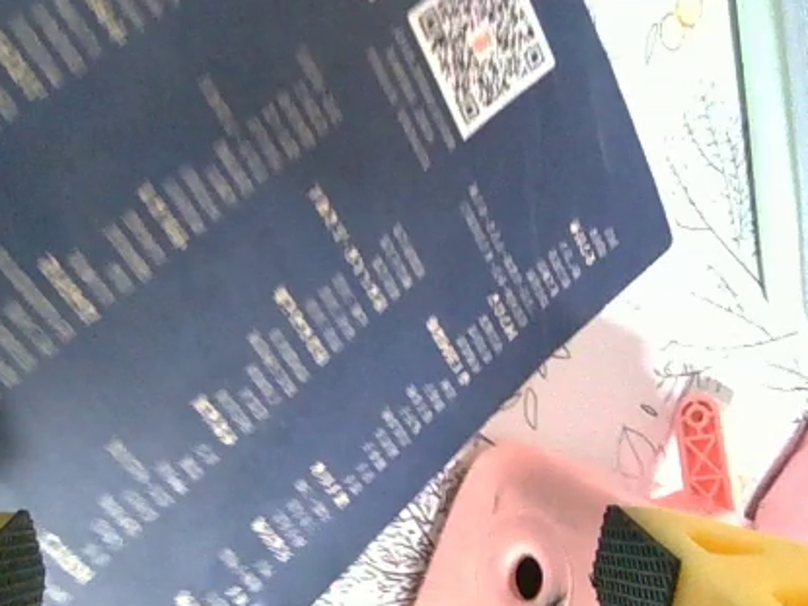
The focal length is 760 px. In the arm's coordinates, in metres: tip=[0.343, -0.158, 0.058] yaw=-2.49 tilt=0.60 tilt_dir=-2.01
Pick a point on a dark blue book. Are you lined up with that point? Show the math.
Dark blue book: at (158, 158)
Where the gripper would land, going straight down: (198, 436)
Offset right in the picture ≈ -0.004 m
Offset up in the picture ≈ 0.046 m
Picture right, in the arm's axes = (cos(yaw), sin(yaw)) = (cos(-2.49), sin(-2.49)) = (-0.795, -0.606)
Picture up, in the arm's axes = (-sin(yaw), cos(yaw)) = (0.606, -0.795)
Move = offset right × picture right + offset up × picture up = -0.004 × (-0.795, -0.606) + 0.046 × (0.606, -0.795) = (0.031, -0.034) m
Goal = tip + move = (0.343, -0.158) + (0.031, -0.034) = (0.374, -0.192) m
Length of the move = √(0.031² + (-0.034)²) = 0.046 m
Lined up (within 0.02 m)? 0.046 ≥ 0.02, so no
